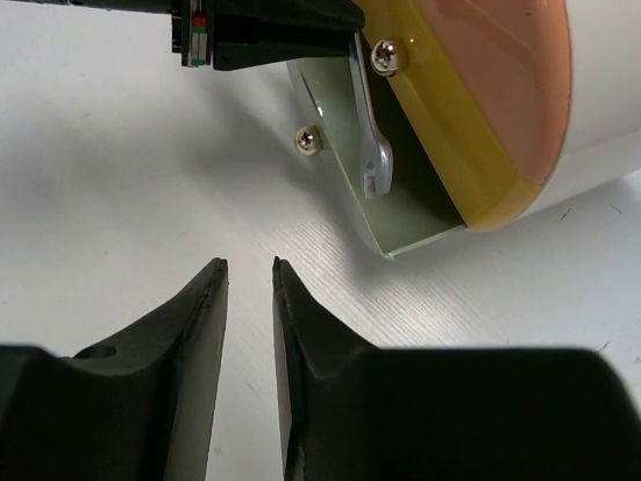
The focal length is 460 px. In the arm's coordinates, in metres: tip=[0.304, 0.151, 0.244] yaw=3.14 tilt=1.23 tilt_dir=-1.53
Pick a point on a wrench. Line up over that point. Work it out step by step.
Wrench: pixel (376, 153)
Spot straight below the gripper: (295, 334)
Error right in the picture ≈ 0.051 m
Error up in the picture ≈ 0.066 m
Picture right, in the arm's axes = (cos(yaw), sin(yaw)) = (cos(3.14), sin(3.14)) = (-1.000, 0.002)
Picture up, in the arm's axes = (-sin(yaw), cos(yaw)) = (-0.002, -1.000)
Move = error right × picture right + error up × picture up = 0.051 × (-1.000, 0.002) + 0.066 × (-0.002, -1.000) = (-0.051, -0.066) m
New position = tip + move = (0.304, 0.151) + (-0.051, -0.066) = (0.253, 0.085) m
Length of the move = √((-0.051)² + (-0.066)²) = 0.083 m
Lined up before moving (within 0.02 m)? 0.083 ≥ 0.02, so no
